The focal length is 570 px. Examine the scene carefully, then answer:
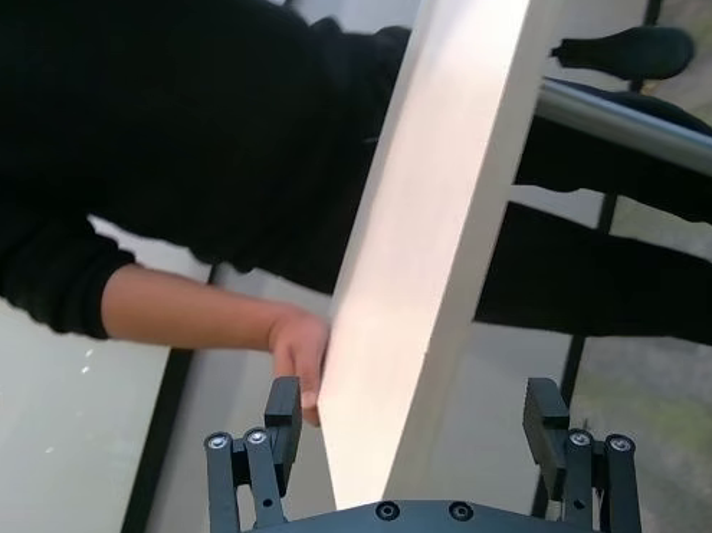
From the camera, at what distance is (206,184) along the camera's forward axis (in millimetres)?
610

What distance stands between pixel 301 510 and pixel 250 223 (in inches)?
40.07

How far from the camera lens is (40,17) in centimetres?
51.5

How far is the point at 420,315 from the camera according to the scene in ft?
0.868

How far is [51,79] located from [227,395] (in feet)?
3.211

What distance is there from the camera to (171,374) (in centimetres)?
134.3

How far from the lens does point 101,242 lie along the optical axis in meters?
0.599

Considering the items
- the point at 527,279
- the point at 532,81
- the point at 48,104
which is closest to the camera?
the point at 532,81

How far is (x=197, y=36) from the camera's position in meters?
0.567

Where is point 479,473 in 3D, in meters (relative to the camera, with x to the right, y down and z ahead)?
(0.334, 0.557, 1.518)

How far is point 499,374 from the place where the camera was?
1.523 metres

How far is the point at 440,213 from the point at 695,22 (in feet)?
4.944

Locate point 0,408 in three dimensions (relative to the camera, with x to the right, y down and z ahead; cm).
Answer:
(-79.5, 31.8, 129.3)

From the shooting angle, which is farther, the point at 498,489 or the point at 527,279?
the point at 498,489

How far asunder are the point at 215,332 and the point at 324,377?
0.128 m

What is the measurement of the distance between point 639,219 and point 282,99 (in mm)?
1156

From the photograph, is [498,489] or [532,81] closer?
[532,81]

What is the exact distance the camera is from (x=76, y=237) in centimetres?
58.7

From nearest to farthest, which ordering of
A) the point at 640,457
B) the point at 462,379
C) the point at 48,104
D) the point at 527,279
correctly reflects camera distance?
the point at 48,104 < the point at 527,279 < the point at 640,457 < the point at 462,379

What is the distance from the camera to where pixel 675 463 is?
1.114 metres

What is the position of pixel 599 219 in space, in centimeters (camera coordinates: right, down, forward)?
(69.6, -13.6, 158.2)

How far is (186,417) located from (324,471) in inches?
14.38

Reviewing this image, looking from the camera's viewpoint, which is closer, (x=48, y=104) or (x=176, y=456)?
(x=48, y=104)
